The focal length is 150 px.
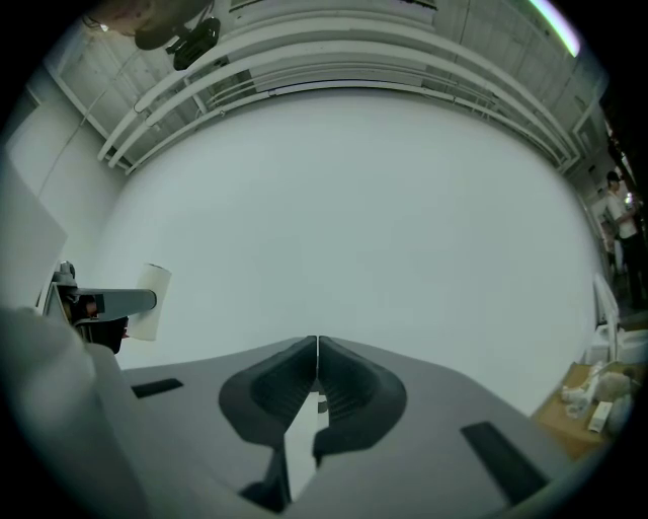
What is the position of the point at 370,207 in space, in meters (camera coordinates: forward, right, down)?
(0.391, 0.125, -0.143)

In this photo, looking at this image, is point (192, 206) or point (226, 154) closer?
point (192, 206)

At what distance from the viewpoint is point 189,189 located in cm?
51.2

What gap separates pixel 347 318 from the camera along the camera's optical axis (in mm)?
308

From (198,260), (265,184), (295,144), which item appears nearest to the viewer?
(198,260)

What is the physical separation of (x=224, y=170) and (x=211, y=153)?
0.865 ft

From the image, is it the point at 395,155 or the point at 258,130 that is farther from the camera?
the point at 258,130

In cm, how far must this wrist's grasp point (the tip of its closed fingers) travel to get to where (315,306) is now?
22.0

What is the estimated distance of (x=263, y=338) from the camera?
1.004 ft

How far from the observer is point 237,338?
309 millimetres

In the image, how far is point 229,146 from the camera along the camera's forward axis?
58.5 centimetres

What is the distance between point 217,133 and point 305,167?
81.3 centimetres

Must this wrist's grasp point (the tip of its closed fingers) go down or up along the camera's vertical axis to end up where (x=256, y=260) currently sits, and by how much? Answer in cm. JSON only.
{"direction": "up", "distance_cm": 5.4}

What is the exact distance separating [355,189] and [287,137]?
16.92 inches

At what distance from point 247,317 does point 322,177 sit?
17.41 inches

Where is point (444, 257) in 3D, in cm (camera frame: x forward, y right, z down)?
(33.0, 30.9, -0.6)

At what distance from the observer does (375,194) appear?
1.330 ft

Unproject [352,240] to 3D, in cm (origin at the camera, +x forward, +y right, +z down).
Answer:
(36.4, 7.0, -4.7)

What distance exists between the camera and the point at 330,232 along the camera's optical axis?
1.231 ft

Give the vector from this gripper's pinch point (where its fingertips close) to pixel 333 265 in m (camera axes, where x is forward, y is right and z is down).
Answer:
(0.241, 0.030, -0.042)

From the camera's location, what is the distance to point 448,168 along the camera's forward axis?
432mm

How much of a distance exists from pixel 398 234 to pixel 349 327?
0.252 m

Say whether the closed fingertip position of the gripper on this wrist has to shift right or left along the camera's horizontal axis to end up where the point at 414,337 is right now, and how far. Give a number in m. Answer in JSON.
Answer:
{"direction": "right", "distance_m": 0.203}

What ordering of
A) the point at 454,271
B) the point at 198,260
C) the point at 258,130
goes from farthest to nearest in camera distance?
1. the point at 258,130
2. the point at 198,260
3. the point at 454,271

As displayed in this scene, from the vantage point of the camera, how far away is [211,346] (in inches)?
12.04

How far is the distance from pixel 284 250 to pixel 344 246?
148mm

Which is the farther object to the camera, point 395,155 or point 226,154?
point 226,154
